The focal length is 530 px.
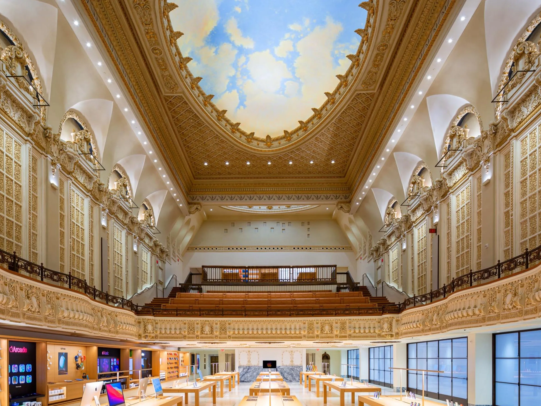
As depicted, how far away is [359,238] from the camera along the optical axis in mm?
33311

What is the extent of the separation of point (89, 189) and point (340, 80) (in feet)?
35.7

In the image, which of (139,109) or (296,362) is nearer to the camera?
(139,109)

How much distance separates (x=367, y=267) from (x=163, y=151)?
14.9 m

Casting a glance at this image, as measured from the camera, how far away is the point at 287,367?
112ft

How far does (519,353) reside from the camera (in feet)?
44.0

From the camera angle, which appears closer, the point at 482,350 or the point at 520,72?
the point at 520,72

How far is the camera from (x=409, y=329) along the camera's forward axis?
18358 millimetres

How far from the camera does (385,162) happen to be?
23.2 m

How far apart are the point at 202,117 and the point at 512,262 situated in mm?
15291

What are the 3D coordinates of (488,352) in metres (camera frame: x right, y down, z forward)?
(6.25, 4.28, 15.11)

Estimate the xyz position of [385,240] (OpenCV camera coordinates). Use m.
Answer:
(6.05, 1.98, 27.62)

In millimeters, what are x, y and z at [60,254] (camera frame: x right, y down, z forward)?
(-6222, 1530, 15603)

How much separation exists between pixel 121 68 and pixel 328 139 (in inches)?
486

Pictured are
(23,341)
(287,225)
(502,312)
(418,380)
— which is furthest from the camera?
(287,225)

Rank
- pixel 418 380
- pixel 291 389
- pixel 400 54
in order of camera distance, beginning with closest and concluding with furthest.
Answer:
pixel 400 54 → pixel 418 380 → pixel 291 389

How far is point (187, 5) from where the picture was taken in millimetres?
19673

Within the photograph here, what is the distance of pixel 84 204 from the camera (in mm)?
18173

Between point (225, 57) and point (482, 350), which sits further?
point (225, 57)

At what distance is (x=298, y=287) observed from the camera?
32281 mm

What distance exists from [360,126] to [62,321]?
16402mm

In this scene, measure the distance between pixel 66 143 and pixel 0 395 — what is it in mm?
7378

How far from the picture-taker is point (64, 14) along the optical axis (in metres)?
12.7
